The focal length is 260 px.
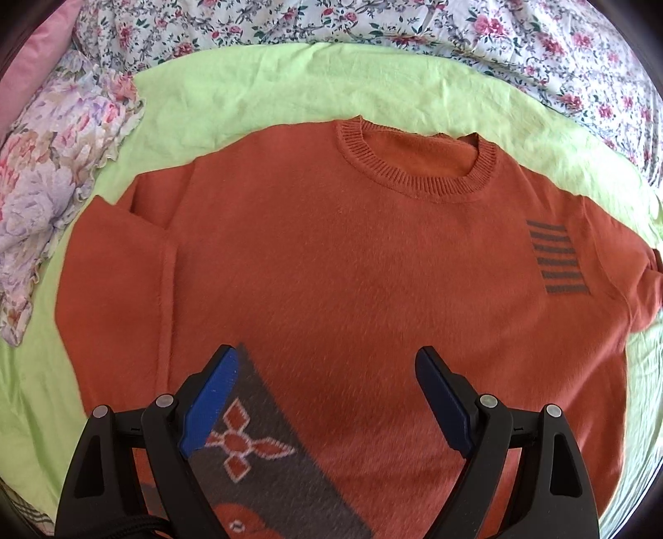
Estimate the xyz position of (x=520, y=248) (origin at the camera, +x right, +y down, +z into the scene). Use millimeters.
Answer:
(175, -26, 182)

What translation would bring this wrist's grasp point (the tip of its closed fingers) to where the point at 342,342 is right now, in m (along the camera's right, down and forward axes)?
(0.010, 0.005, 0.025)

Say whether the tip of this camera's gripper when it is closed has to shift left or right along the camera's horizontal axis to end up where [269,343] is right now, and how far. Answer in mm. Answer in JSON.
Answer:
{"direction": "left", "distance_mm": 36}

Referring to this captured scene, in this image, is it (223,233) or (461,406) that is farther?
(223,233)

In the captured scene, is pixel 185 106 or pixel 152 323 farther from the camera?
pixel 185 106

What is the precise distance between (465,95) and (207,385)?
1.231 feet

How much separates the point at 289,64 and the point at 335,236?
247 millimetres

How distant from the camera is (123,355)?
0.441 feet

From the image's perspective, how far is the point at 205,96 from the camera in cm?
23.7

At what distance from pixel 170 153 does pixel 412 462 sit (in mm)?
375

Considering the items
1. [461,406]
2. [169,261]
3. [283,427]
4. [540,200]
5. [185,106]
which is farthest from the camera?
[185,106]

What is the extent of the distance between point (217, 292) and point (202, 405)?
107 mm

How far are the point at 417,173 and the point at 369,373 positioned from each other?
7.01 inches

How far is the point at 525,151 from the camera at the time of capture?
232 millimetres

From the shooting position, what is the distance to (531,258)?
0.178 metres

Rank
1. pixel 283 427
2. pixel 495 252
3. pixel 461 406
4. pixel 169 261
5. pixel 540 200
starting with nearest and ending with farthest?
1. pixel 461 406
2. pixel 283 427
3. pixel 169 261
4. pixel 495 252
5. pixel 540 200

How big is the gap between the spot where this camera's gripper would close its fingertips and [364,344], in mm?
35

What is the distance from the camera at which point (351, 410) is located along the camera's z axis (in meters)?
0.138

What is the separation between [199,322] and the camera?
0.527 feet

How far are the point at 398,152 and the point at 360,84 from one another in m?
0.113

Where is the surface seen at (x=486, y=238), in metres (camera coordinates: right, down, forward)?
(0.136, -0.034, 0.186)

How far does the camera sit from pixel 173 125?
9.45 inches

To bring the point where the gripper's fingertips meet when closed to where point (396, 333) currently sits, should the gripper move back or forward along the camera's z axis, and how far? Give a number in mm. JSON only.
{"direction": "forward", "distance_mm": 27}

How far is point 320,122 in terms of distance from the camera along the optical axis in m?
0.233

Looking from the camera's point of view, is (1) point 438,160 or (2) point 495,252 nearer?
(2) point 495,252

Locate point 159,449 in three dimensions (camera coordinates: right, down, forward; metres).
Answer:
(-0.046, 0.047, 0.047)

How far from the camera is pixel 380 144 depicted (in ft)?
0.737
